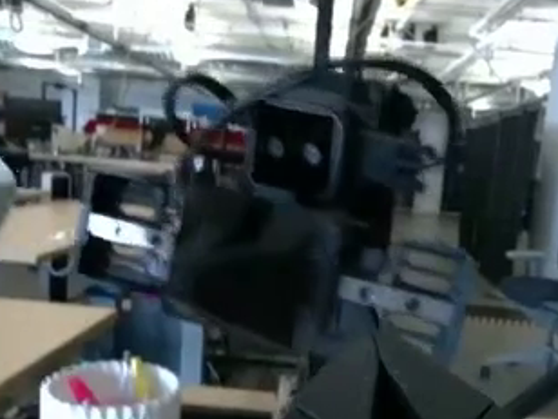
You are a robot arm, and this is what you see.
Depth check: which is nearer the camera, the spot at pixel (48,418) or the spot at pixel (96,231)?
spot at pixel (96,231)
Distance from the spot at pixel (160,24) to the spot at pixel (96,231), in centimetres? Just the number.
568.3
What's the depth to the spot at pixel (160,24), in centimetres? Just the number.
562.4
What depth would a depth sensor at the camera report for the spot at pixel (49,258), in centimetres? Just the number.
207.8
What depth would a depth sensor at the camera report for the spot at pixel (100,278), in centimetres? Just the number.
28.9
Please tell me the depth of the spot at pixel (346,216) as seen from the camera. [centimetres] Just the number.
26.1
